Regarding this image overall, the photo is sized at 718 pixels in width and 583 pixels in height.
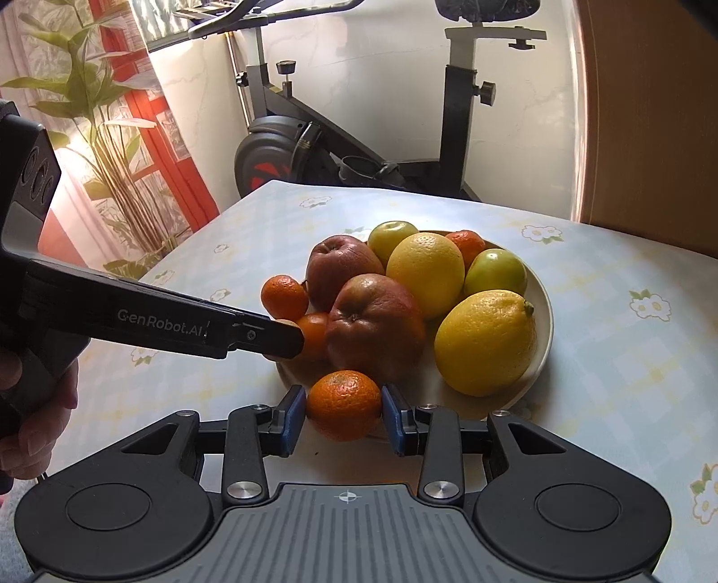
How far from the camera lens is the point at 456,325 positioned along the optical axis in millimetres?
174

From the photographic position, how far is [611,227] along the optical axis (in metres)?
0.30

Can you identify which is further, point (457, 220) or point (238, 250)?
point (238, 250)

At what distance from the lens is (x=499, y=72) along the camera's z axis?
673 mm

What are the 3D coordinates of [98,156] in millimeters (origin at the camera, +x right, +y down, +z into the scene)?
(-573, -369, 561)

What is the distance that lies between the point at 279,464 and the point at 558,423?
0.18 m

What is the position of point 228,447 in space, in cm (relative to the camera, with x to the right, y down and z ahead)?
(-2.8, 3.2, 7.3)

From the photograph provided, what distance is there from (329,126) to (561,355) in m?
0.83

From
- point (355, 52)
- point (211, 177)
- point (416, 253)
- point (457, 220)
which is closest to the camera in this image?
point (416, 253)

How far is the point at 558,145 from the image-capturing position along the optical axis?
728 millimetres

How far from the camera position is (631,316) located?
195 millimetres

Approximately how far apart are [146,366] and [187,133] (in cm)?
108.8

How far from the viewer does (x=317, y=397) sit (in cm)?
13.2

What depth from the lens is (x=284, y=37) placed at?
89.7 cm

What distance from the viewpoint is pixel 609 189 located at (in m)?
0.28

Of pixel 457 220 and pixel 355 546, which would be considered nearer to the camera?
pixel 355 546

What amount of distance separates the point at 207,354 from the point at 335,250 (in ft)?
0.48

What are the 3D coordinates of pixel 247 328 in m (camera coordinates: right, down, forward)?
(-0.045, 0.007, 0.153)

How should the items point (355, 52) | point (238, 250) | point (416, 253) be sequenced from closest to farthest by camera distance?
1. point (416, 253)
2. point (238, 250)
3. point (355, 52)

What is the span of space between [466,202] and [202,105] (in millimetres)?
1158

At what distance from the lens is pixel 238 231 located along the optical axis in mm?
469

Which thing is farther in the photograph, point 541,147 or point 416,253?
point 541,147

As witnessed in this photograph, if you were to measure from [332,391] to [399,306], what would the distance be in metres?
0.07
